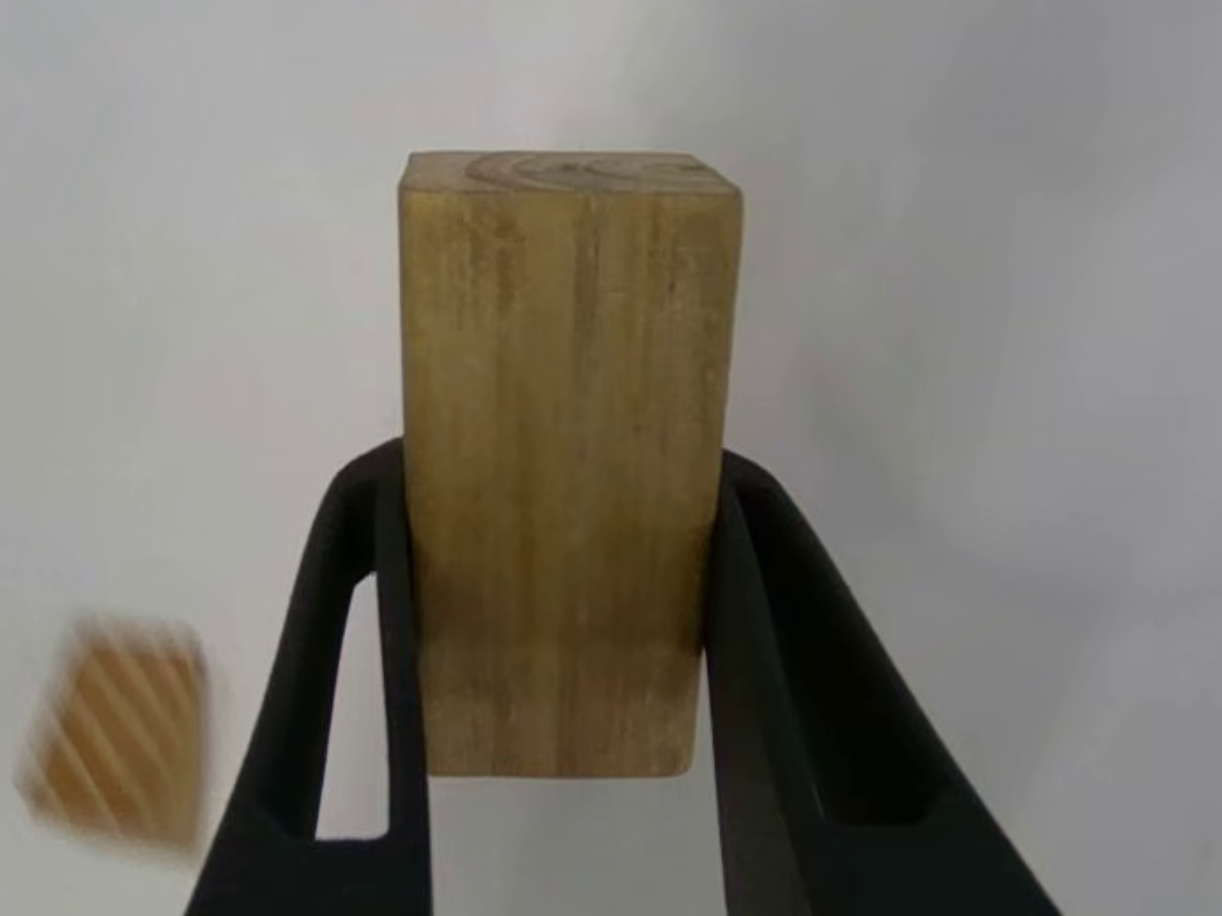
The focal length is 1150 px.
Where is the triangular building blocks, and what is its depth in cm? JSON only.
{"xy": [119, 732], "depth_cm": 22.3}
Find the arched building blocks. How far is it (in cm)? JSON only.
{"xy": [568, 464], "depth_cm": 10.6}
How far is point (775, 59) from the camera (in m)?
0.170
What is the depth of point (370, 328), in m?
0.193
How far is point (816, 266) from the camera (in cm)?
17.9
